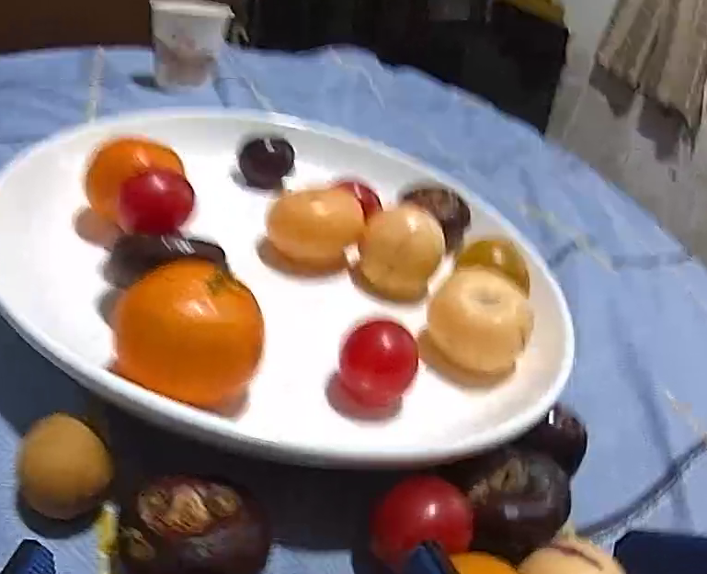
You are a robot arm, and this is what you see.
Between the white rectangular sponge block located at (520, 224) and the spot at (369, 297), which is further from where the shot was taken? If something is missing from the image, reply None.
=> None
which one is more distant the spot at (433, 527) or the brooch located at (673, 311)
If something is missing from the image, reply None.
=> None
What distance separates the mangosteen located at (191, 542) from the camera? If something is missing from the image, reply None.
=> 0.117 metres
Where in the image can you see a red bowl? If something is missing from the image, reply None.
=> None
